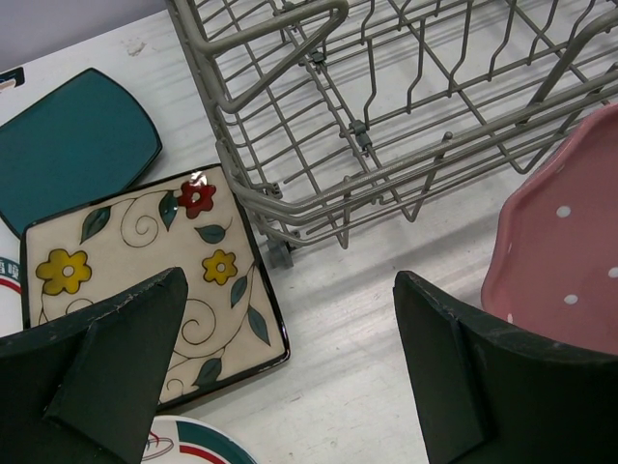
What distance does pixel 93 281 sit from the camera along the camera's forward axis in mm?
347

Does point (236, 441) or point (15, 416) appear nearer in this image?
point (15, 416)

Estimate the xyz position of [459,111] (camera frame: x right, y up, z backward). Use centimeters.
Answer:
(16.5, 13.0, -39.4)

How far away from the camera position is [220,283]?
34.3 centimetres

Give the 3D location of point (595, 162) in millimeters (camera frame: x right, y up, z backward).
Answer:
(139, 34, -177)

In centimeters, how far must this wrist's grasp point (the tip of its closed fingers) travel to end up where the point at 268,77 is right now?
9.2

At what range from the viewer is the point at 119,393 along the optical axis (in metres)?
0.098

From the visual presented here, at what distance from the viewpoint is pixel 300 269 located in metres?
0.352

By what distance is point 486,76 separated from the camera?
401mm

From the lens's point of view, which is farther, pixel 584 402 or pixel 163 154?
pixel 163 154

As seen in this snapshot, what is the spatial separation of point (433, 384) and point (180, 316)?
94 mm

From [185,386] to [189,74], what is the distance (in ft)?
1.170

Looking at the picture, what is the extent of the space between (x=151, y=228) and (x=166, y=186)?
4.7 centimetres

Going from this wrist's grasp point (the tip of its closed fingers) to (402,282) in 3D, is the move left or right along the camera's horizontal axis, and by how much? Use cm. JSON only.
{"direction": "right", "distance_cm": 4.2}

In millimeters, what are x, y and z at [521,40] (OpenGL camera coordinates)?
(247, 219, -420)

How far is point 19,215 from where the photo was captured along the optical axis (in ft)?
1.276

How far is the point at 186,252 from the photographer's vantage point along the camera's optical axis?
1.172 feet

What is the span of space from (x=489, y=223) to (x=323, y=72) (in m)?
0.230

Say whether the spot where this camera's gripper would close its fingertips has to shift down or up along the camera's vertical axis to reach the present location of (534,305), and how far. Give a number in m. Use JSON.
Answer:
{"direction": "down", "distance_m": 0.021}

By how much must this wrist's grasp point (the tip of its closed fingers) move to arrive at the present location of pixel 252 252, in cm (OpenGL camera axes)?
(-4.0, 0.1, -20.0)

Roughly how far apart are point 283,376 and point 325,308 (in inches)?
2.65

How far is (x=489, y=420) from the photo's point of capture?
7.4 cm

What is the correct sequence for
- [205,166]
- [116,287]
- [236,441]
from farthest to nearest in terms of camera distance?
1. [205,166]
2. [116,287]
3. [236,441]

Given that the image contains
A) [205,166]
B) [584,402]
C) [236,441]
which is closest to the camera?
[584,402]

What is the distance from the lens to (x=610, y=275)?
19.2 centimetres

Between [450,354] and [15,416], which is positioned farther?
[450,354]

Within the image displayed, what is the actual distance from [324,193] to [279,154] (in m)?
0.201
